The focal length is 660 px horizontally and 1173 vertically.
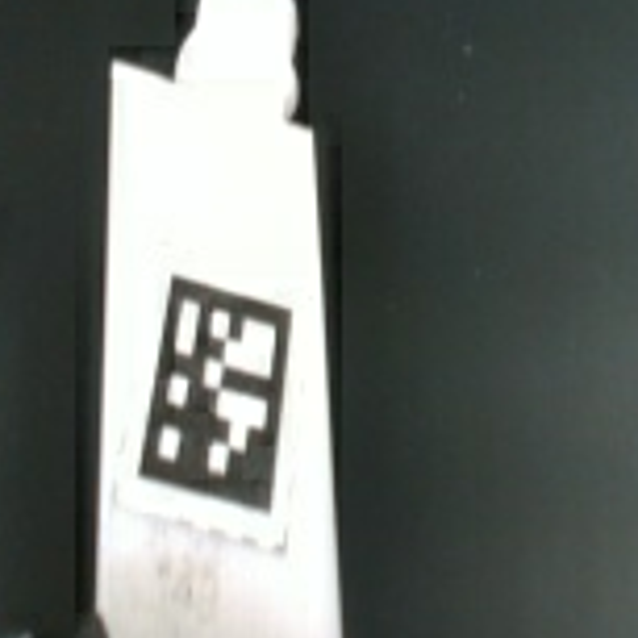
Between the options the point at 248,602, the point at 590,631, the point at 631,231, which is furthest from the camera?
the point at 631,231

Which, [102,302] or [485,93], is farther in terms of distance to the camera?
[485,93]

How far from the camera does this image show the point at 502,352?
0.146m

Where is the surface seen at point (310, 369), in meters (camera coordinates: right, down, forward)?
(-0.001, 0.004, 0.105)

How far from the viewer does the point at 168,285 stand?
107 millimetres

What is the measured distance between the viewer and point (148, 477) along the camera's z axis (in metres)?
0.099

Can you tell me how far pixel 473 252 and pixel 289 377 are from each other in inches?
2.52

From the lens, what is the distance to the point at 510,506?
137 mm

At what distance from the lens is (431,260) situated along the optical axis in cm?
15.1

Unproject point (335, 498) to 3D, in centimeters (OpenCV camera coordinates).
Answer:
(0.3, 2.1, 13.5)

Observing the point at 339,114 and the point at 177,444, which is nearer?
the point at 177,444

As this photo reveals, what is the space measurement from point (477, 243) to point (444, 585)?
0.047 m

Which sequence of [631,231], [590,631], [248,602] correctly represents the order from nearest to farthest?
[248,602] → [590,631] → [631,231]

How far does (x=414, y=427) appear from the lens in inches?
5.51

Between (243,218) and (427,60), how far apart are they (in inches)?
2.85

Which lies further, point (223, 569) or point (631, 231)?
point (631, 231)

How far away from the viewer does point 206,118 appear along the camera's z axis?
0.116m

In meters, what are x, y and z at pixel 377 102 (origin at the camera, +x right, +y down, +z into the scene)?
(0.014, -0.030, 0.161)

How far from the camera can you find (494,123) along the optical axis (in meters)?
0.162

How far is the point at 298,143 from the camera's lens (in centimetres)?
11.6

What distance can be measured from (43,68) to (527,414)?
119mm

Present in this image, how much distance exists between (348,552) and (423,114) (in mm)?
65

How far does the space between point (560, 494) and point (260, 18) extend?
8.4cm
